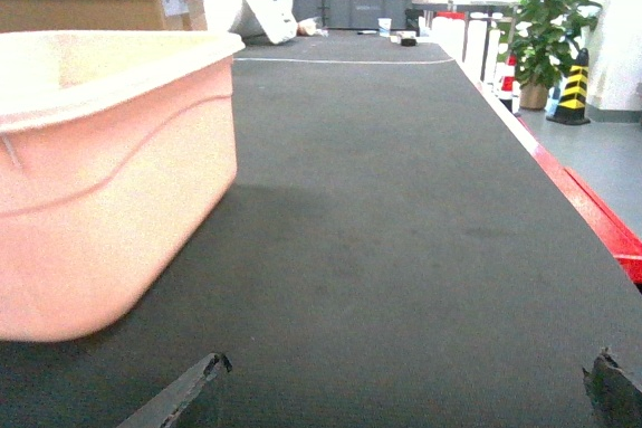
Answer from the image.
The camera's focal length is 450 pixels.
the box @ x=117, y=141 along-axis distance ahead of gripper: 7 in
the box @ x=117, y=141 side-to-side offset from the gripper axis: 6 in left
